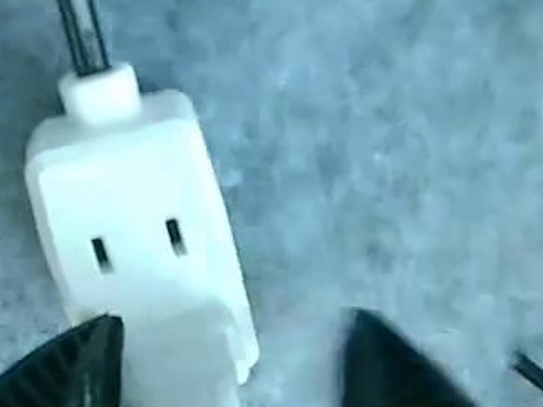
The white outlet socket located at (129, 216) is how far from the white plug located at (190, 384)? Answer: About 0.029 meters
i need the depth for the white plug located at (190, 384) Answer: About 0.113 meters
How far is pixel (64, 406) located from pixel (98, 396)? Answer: About 0.009 meters
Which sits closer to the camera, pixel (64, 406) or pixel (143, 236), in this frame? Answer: Pixel (64, 406)
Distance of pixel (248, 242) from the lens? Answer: About 0.137 meters
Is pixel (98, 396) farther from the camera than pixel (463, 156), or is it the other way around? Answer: Pixel (463, 156)
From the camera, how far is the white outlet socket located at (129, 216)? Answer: About 0.122 meters
